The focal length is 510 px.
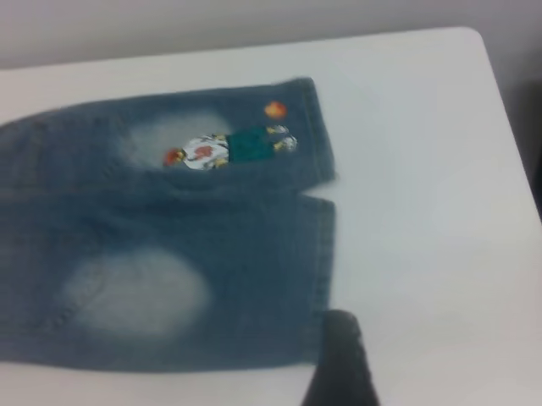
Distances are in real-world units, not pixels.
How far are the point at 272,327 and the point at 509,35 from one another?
63.1cm

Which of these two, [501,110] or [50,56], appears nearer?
[501,110]

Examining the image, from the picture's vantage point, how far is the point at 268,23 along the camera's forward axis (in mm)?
783

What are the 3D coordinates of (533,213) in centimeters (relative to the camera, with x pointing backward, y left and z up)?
(-52.7, -27.1, -0.6)

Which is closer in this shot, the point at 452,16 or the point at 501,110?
the point at 501,110

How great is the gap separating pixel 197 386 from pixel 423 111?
1.357ft

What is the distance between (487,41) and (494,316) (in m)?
0.526

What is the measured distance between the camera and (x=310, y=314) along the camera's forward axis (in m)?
0.497

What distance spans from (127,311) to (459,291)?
0.329 meters

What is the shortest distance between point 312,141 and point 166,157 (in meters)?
0.185

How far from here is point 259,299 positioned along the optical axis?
515mm

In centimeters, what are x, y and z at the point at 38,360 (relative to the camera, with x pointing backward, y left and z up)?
(-51.6, 22.6, -15.2)

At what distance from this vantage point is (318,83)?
2.282 feet

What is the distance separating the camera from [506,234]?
51.8 centimetres

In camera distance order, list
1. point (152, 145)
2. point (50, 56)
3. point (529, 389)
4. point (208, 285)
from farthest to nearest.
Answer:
point (50, 56)
point (152, 145)
point (208, 285)
point (529, 389)

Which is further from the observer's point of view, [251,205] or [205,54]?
[205,54]

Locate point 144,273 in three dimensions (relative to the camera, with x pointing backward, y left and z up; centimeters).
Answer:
(-55.5, 13.1, -7.1)

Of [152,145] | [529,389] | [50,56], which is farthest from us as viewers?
[50,56]

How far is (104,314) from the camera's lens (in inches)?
21.03

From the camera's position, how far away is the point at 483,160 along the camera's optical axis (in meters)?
0.576

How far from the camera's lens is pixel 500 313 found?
47.2cm

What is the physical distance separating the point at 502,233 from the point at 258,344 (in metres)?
0.266

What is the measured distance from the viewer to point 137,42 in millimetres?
820
